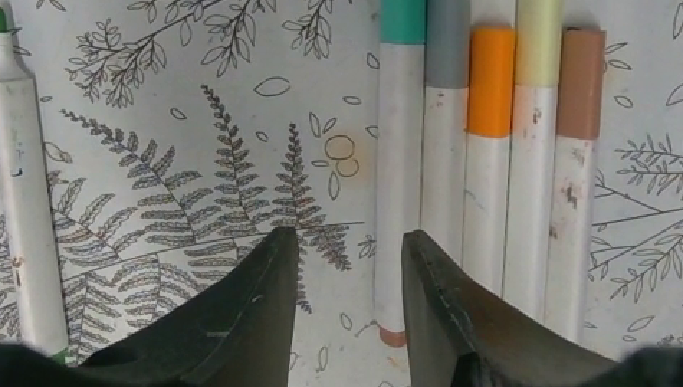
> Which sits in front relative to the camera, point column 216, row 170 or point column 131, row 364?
Point column 131, row 364
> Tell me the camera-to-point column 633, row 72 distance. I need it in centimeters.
~18 cm
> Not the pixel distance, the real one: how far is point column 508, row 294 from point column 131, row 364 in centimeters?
~14 cm
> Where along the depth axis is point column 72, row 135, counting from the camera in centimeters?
~19 cm
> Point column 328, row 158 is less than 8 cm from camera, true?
No
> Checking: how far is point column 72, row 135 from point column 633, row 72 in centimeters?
~17 cm
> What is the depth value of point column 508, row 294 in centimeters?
~19 cm
